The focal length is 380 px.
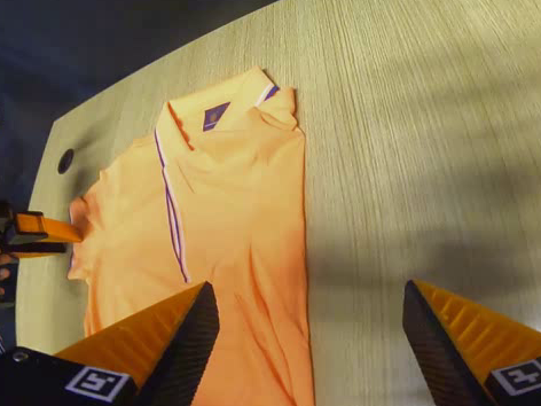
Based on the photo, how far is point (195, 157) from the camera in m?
0.37

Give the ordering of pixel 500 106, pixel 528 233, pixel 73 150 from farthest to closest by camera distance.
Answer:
pixel 73 150, pixel 500 106, pixel 528 233

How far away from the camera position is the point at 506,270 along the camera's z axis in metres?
0.19

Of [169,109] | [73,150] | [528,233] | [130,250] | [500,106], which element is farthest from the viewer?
[73,150]

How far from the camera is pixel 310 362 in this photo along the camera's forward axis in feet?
0.79

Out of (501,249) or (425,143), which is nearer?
(501,249)

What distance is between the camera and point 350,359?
230mm

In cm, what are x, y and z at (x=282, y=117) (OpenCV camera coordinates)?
(1.0, -8.6, 32.2)

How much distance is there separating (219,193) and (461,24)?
283 millimetres

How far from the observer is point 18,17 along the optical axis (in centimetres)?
38.9

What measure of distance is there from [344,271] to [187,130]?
0.27m

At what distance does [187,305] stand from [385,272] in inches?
5.77

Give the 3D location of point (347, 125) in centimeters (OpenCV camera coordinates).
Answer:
(6.4, -7.2, 29.3)

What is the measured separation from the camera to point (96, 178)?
0.49 meters

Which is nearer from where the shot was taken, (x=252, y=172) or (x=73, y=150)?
(x=252, y=172)

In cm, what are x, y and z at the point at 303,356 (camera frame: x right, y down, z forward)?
(2.1, 12.7, 24.6)

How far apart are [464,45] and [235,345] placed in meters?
0.34

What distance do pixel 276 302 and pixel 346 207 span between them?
97mm

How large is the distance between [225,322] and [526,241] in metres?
0.23

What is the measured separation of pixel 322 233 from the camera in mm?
273

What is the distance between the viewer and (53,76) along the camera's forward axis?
1.772 ft

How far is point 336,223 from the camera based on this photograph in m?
0.27

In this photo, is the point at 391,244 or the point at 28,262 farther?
the point at 28,262
